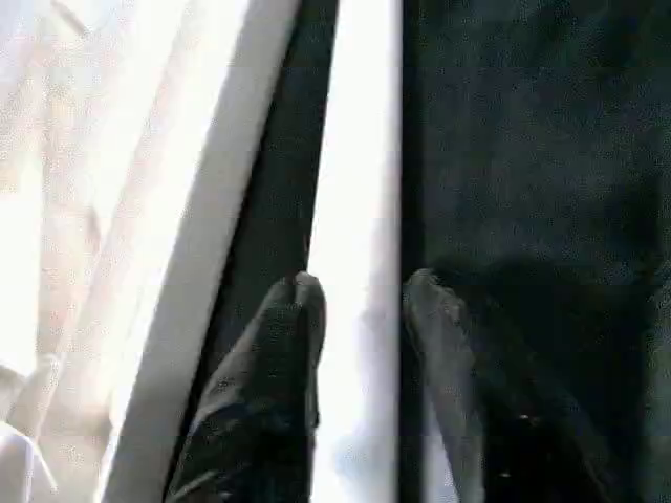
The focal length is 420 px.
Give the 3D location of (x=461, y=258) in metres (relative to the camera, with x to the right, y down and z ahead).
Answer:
(0.040, 0.002, 0.132)

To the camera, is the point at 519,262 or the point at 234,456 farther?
the point at 519,262

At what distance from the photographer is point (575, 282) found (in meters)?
0.117

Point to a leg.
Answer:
[362,189]

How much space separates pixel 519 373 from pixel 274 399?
43 millimetres

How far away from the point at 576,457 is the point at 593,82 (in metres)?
0.114

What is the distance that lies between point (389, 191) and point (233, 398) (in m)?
0.102

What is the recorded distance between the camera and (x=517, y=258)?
0.124 metres

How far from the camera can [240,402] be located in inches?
2.68

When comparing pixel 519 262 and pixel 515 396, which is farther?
pixel 519 262

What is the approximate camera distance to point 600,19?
0.131 m

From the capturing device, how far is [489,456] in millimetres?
68

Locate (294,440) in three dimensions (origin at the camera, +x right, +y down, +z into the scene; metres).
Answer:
(-0.006, 0.030, 0.066)

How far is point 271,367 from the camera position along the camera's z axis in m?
0.075

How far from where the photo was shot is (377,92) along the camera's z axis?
166 mm

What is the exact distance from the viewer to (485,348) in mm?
78
